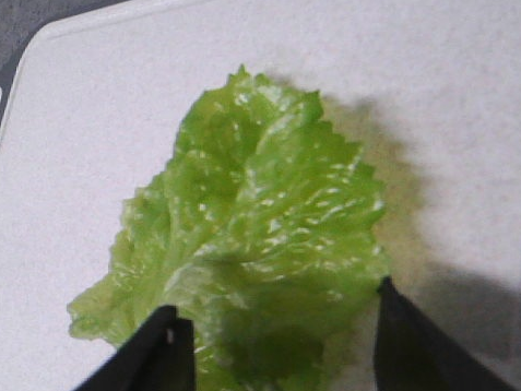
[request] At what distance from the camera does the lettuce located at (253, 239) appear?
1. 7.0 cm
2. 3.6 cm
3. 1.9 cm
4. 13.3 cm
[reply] 4.
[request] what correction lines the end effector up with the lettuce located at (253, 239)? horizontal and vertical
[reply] Left: 0.7 cm, up: 1.4 cm
